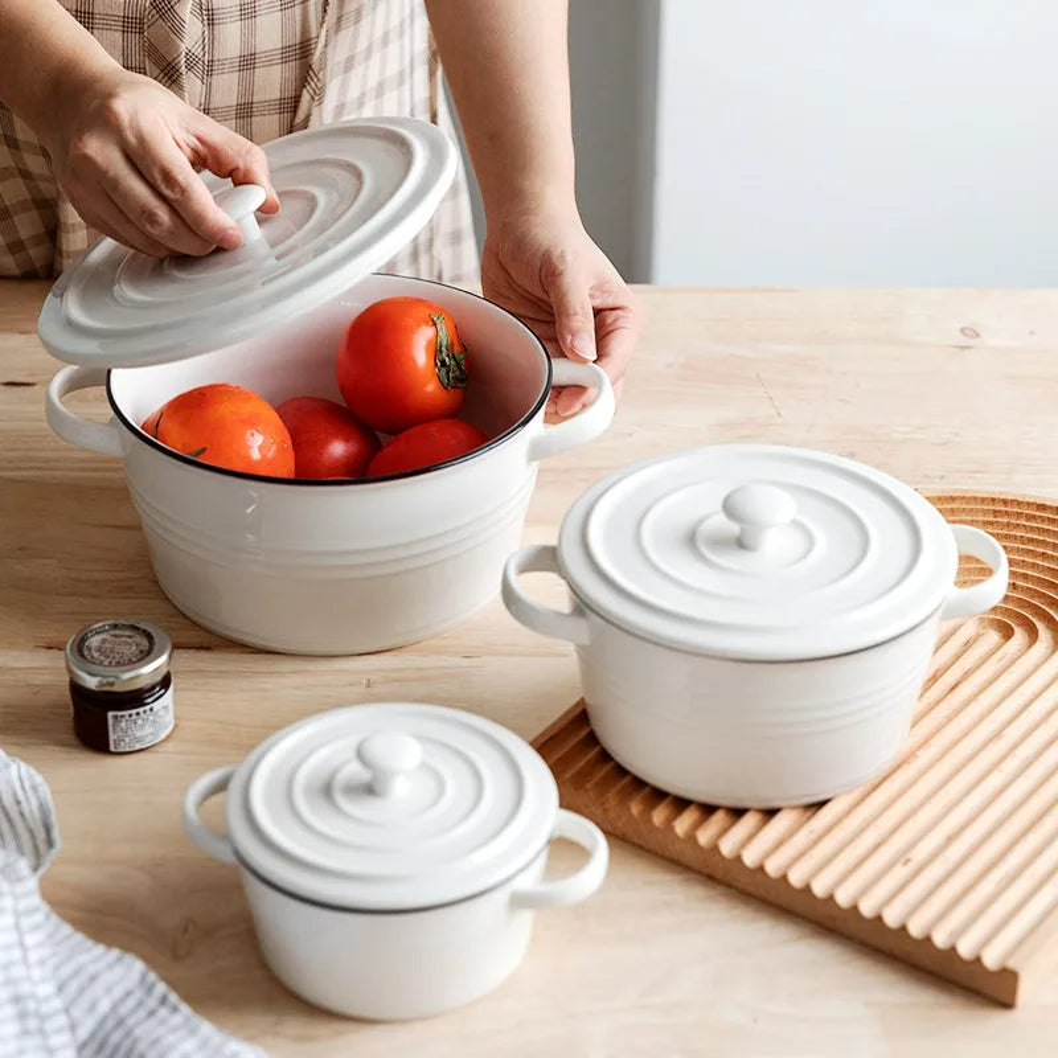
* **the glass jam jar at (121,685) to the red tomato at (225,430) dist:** 12.5 centimeters.
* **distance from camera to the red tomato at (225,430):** 100.9 centimeters.
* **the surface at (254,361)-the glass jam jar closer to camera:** The glass jam jar.
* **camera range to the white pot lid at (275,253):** 100.5 centimeters.
